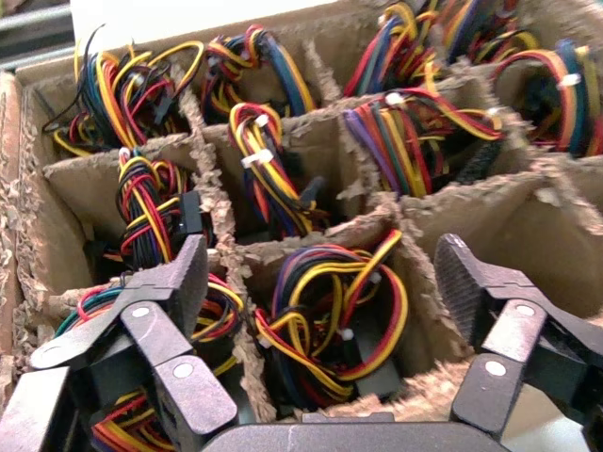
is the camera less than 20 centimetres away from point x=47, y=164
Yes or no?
no

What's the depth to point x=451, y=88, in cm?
27.4 centimetres

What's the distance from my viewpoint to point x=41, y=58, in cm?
119.5 centimetres

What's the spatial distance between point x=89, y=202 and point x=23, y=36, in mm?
1239 millimetres

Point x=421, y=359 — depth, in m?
0.215 metres

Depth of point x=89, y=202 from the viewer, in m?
0.256 metres

